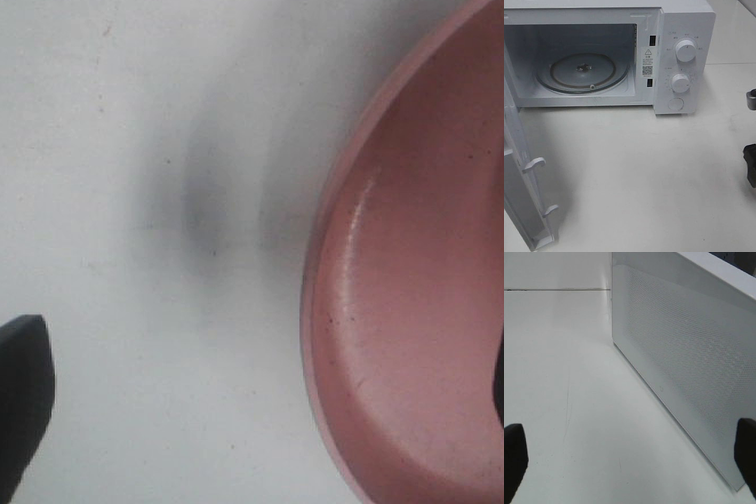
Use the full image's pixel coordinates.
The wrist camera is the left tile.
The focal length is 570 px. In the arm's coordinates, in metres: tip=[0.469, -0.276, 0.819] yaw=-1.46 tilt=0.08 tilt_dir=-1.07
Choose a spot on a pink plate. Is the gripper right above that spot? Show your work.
Pink plate: pixel (422, 298)
Spot straight below the gripper: (253, 232)
Offset right in the picture ≈ 0.054 m
Offset up in the picture ≈ -0.020 m
Picture right, in the arm's axes = (cos(yaw), sin(yaw)) = (cos(-1.46), sin(-1.46)) = (0.111, -0.994)
Picture up, in the arm's axes = (-sin(yaw), cos(yaw)) = (0.994, 0.111)
Move = offset right × picture right + offset up × picture up = 0.054 × (0.111, -0.994) + (-0.020) × (0.994, 0.111) = (-0.014, -0.056) m
New position = tip + move = (0.469, -0.276) + (-0.014, -0.056) = (0.455, -0.332) m
Distance to move = √((-0.014)² + (-0.056)²) = 0.058 m
Lined up (within 0.02 m)? 0.058 ≥ 0.02, so no
